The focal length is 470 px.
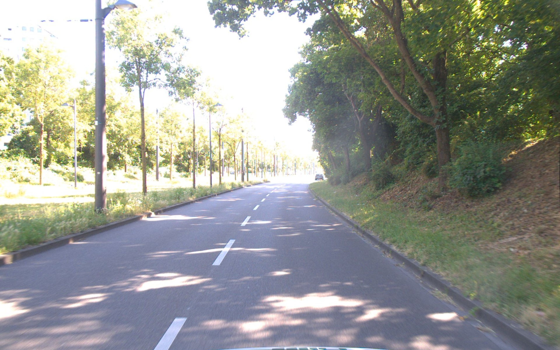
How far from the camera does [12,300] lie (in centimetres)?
558

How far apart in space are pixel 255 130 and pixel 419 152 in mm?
39019

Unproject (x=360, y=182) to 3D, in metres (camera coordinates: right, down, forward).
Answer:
(4.55, 0.59, 28.09)

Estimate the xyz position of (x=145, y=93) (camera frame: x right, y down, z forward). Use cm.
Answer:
(-577, -308, 1946)

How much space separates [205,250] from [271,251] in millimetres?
1296

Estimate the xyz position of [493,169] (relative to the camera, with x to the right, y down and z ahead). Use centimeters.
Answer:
(485, -6, 1094)

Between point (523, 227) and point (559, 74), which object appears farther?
point (559, 74)

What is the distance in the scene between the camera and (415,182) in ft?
57.5

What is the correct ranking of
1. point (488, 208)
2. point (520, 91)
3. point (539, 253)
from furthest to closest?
point (520, 91), point (488, 208), point (539, 253)

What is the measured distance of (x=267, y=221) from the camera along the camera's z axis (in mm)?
15145

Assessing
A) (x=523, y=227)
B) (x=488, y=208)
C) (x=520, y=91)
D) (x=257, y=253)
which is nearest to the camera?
(x=523, y=227)

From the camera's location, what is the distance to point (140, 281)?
21.9 ft

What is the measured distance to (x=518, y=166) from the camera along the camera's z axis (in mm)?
11930

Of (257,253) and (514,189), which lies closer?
(257,253)

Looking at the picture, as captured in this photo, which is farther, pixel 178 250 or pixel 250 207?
pixel 250 207

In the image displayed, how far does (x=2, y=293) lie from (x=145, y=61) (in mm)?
15692

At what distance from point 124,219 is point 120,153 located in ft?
194

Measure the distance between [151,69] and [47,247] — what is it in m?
12.3

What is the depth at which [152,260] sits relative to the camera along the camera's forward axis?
26.8ft

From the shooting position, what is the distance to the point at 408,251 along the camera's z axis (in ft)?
28.1

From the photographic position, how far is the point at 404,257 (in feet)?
27.6

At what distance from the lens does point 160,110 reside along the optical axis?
58504mm

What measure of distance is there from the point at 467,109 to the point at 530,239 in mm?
12805
